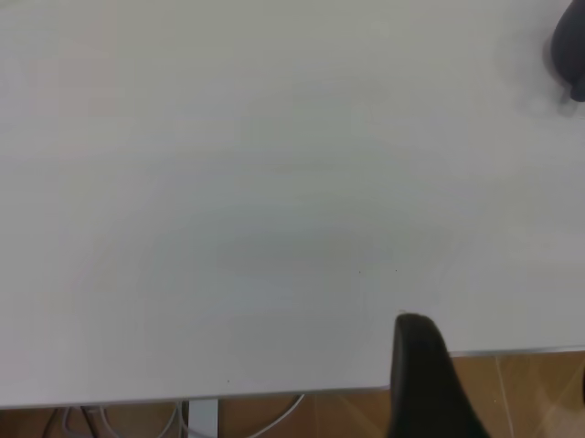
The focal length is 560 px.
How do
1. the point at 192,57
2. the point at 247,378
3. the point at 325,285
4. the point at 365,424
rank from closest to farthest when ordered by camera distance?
the point at 247,378, the point at 325,285, the point at 192,57, the point at 365,424

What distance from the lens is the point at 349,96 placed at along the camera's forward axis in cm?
57.1

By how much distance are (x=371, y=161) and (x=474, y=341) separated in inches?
7.44

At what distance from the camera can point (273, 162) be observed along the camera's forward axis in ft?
1.756

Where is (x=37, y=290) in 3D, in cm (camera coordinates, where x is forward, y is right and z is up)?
(47.7, -22.1, -5.5)

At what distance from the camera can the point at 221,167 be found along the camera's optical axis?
53.3 centimetres

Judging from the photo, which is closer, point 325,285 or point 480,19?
point 325,285

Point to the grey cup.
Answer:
[572,54]

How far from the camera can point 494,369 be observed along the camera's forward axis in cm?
157.1

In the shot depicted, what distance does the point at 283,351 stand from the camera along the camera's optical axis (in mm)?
454

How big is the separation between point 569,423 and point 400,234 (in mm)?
1298

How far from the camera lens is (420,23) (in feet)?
2.018

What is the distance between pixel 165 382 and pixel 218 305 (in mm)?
74

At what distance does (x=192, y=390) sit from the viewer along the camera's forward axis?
0.441 m

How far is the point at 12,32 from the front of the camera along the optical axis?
1.998ft

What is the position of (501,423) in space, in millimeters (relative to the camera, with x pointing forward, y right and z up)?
(1505, 539, -529)

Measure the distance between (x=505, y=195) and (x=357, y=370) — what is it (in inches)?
8.47

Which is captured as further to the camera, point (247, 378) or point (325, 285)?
point (325, 285)
